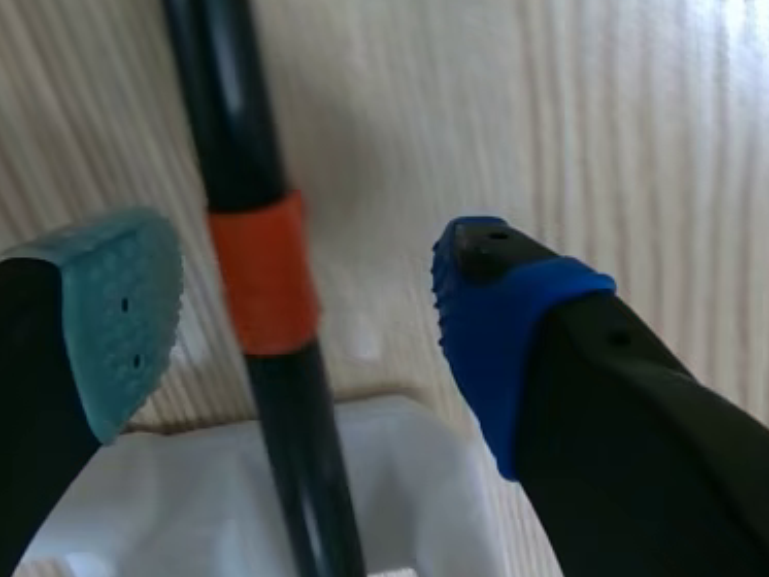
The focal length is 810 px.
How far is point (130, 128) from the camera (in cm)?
12.6
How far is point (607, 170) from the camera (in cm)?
13.2
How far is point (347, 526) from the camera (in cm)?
13.1
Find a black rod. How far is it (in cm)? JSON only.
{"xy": [213, 60], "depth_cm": 9.8}
